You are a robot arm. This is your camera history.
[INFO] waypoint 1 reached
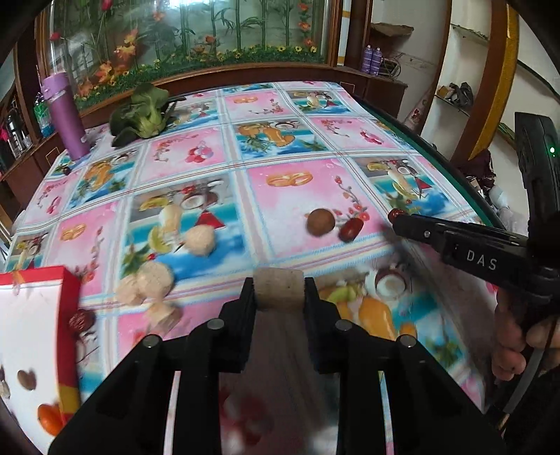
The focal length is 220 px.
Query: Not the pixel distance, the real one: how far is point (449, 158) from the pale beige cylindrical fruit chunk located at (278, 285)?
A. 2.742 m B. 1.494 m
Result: B.
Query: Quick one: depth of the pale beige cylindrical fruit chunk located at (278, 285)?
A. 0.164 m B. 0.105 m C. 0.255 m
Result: B.
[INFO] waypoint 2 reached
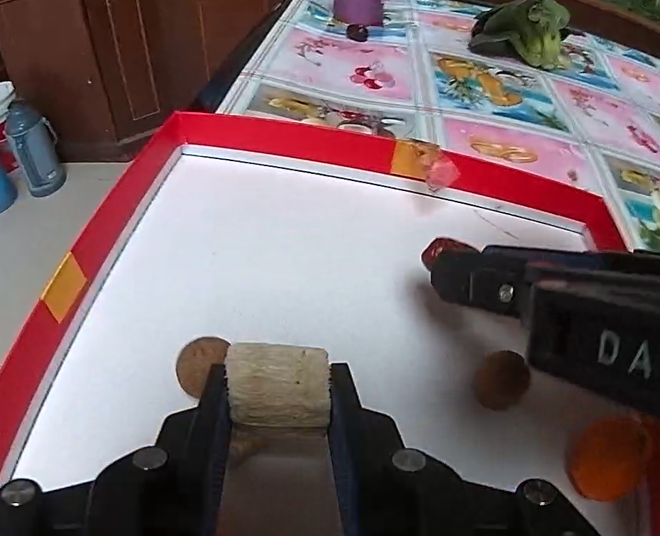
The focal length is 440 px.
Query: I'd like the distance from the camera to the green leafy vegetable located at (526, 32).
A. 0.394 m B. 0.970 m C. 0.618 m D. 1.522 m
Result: A.
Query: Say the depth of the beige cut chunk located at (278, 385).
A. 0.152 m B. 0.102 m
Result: B.
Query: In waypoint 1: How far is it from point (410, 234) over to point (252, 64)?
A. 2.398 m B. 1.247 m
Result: B.
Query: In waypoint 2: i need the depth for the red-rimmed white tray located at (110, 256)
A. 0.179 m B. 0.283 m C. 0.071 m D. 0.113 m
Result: A.
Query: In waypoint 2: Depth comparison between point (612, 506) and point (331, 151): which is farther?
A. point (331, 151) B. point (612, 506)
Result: A.
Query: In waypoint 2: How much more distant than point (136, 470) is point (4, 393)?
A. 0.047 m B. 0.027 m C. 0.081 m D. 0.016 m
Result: A.
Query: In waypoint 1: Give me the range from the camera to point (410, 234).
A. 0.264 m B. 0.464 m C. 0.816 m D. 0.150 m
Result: D.
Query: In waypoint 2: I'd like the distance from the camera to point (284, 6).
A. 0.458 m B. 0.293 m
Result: A.
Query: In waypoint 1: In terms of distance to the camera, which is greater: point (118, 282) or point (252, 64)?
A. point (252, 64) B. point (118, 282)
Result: A.
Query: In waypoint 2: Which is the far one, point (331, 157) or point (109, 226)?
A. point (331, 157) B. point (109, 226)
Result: A.
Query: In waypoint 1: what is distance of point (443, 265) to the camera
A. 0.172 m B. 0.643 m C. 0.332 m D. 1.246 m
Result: A.
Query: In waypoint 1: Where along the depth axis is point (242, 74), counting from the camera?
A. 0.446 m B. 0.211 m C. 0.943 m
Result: C.
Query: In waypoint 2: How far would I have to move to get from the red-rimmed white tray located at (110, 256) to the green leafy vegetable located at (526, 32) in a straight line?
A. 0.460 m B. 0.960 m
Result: A.
